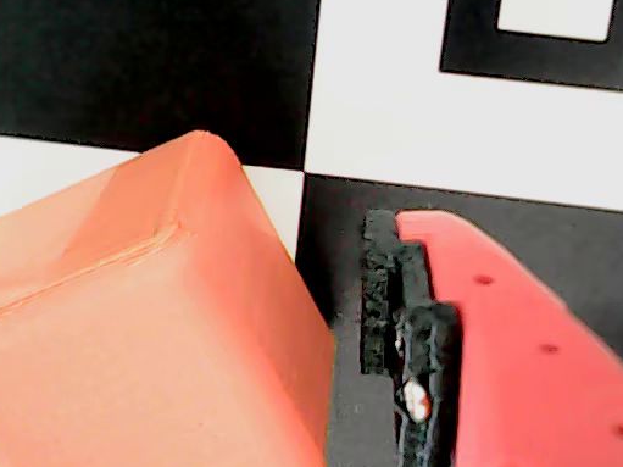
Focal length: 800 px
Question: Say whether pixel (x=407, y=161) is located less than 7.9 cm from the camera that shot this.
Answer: no

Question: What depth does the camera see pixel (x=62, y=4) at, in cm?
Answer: 13.8 cm

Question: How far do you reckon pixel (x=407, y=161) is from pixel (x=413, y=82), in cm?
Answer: 1.4 cm

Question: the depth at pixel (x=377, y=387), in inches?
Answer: 6.4 in

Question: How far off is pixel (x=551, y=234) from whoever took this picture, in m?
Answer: 0.146 m

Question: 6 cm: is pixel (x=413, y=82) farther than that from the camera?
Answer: yes

